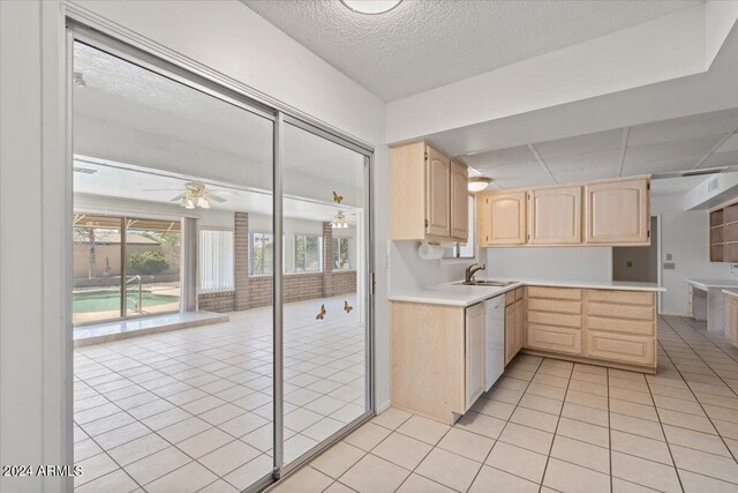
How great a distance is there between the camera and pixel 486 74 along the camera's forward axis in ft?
7.69

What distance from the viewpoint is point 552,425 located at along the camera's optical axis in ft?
8.09

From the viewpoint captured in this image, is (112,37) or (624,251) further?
(624,251)

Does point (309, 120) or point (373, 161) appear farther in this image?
point (373, 161)

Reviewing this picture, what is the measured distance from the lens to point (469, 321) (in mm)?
2518

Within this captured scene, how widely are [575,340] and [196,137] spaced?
414cm

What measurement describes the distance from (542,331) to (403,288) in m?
2.12

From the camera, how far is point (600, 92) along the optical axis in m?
1.96

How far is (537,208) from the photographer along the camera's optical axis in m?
4.48

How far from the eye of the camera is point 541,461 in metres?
2.05

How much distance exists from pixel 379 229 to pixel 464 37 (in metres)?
1.38

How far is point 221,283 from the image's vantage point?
6.04ft

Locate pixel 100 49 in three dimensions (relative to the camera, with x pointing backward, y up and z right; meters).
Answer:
(-1.26, 0.72, -0.98)

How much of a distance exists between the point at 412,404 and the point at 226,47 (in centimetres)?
264

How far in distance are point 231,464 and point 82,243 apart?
133 cm

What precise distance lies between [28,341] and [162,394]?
62cm

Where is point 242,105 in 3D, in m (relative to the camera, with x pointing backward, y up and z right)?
(-1.79, 0.73, -0.66)

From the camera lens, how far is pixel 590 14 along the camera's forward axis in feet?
5.82

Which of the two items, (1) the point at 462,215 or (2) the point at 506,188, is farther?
(2) the point at 506,188

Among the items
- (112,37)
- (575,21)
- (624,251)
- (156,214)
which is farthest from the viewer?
(624,251)

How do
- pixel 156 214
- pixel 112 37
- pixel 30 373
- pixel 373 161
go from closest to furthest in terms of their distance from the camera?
pixel 30 373, pixel 112 37, pixel 156 214, pixel 373 161

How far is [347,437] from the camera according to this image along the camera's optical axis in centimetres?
234

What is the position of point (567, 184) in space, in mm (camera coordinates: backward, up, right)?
(-4250, 769, 2458)
